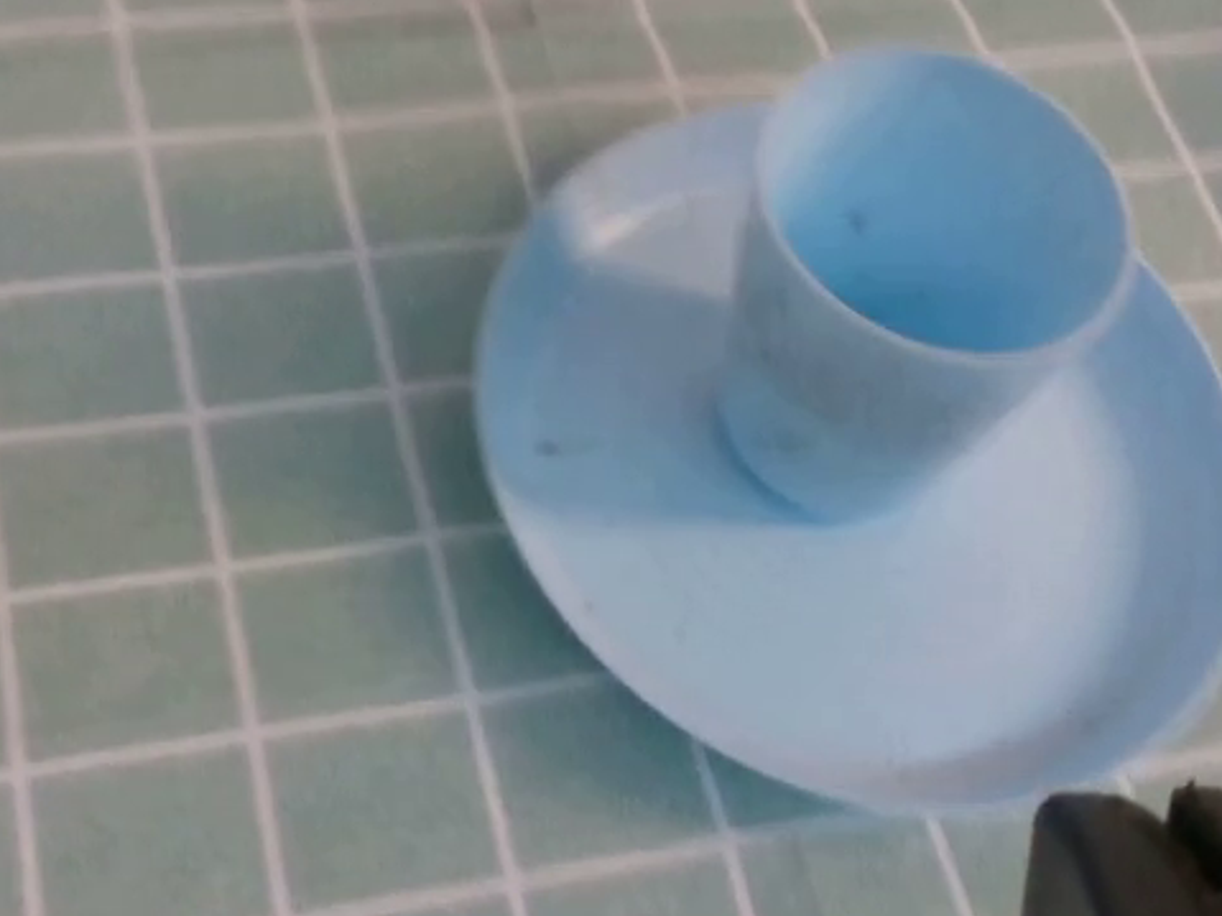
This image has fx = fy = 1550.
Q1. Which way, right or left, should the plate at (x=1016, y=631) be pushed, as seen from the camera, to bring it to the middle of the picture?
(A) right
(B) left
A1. B

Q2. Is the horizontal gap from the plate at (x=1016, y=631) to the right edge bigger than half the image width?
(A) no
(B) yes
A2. A

